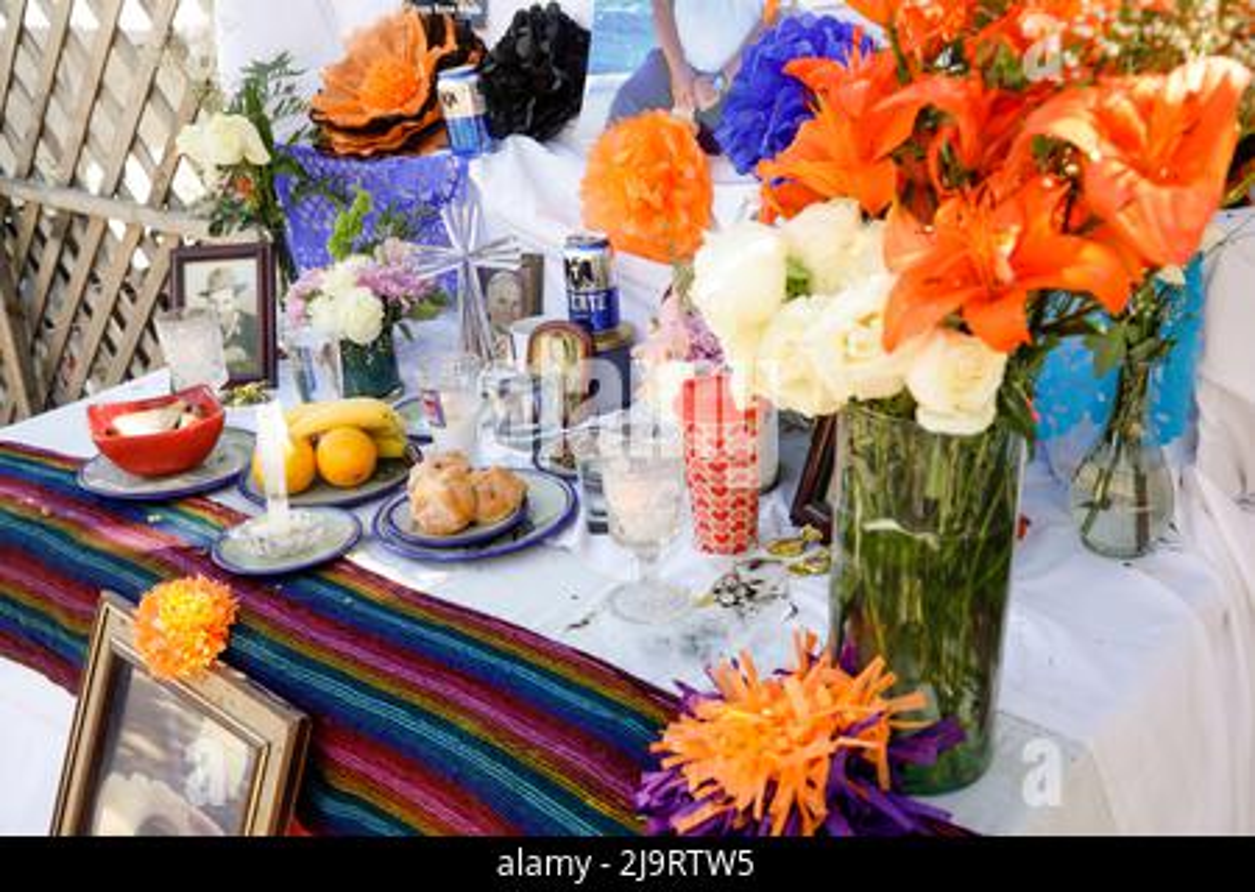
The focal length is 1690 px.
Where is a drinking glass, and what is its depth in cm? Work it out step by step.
Pixel: (645, 514)
Edge pixels: (637, 419), (651, 623)
Size in pixels = √((651 − 637)² + (623 − 419)²) = 204 px
Real size ≈ 16.9 cm
Distance = focal length × real size / size in pixels = 1690 × 16.9 / 204 = 140.0 cm
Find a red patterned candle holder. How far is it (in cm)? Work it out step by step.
Pixel: (720, 464)
Edge pixels: (709, 374), (732, 553)
Size in pixels = √((732 − 709)² + (553 − 374)²) = 180 px
Real size ≈ 15.5 cm
Distance = focal length × real size / size in pixels = 1690 × 15.5 / 180 = 145.5 cm
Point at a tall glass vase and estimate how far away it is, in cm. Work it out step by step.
Pixel: (927, 570)
Edge pixels: (904, 419), (955, 787)
Size in pixels = √((955 − 904)² + (787 − 419)²) = 372 px
Real size ≈ 25.3 cm
Distance = focal length × real size / size in pixels = 1690 × 25.3 / 372 = 114.9 cm
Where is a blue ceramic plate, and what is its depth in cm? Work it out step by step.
Pixel: (508, 542)
Edge pixels: (383, 542), (575, 508)
Size in pixels = √((575 − 383)² + (542 − 508)²) = 195 px
Real size ≈ 17.9 cm
Distance = focal length × real size / size in pixels = 1690 × 17.9 / 195 = 155.1 cm
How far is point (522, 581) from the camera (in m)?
1.47
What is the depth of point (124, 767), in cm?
146.0
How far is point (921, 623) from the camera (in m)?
1.16
